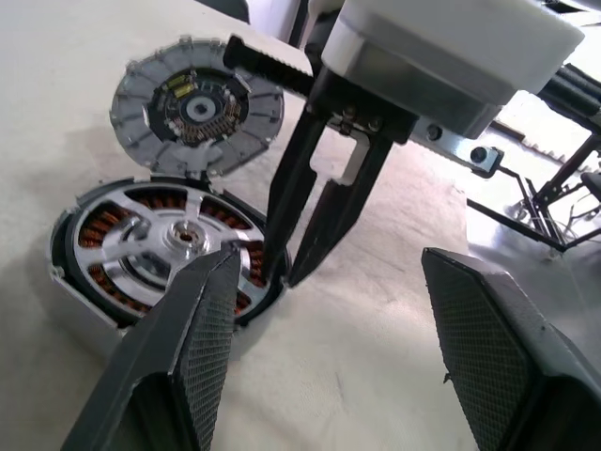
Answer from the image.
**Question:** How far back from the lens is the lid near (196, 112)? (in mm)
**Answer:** Depth: 173 mm.

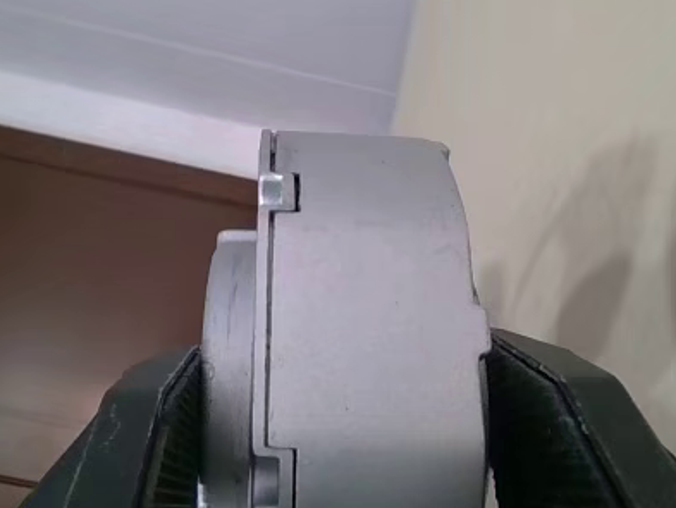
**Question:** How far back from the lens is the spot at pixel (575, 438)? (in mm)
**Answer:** Depth: 71 mm.

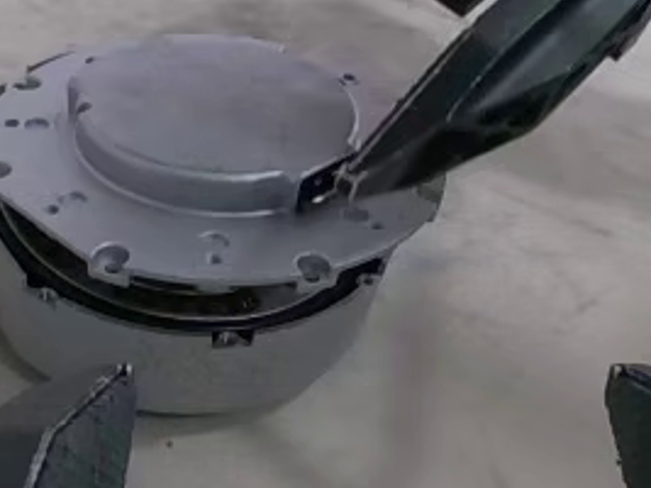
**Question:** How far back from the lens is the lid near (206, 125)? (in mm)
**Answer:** Depth: 188 mm.

